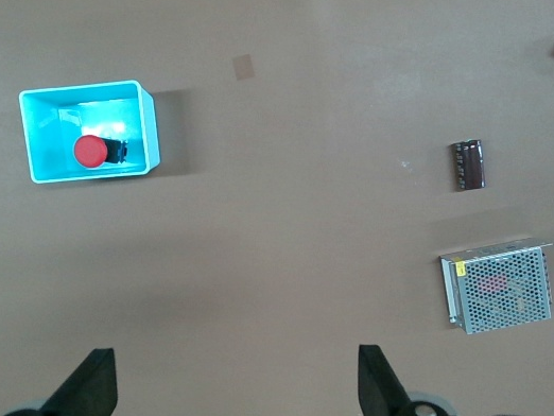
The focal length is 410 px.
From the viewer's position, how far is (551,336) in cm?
58.1

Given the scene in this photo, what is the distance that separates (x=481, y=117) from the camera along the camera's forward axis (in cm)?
53.8

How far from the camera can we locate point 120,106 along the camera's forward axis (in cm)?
53.6

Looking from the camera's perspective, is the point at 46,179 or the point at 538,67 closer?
the point at 46,179

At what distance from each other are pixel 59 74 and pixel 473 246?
1.970 ft

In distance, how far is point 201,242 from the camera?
1.845 feet

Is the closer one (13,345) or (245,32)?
(245,32)

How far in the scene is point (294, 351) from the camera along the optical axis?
585 millimetres

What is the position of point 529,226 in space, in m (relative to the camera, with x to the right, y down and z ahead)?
(0.339, 0.025, 0.559)

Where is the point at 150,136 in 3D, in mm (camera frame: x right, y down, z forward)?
(-155, -88, 498)

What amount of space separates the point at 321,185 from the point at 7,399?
0.555 metres

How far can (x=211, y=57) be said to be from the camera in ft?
1.731

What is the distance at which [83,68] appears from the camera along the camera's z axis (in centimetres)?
53.0

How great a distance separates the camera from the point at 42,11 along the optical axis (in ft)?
1.703

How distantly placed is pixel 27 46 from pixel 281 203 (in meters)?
0.396

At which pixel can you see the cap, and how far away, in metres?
(89,151), 0.465 metres

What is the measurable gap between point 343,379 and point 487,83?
0.446m

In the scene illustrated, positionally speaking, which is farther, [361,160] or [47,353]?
[47,353]
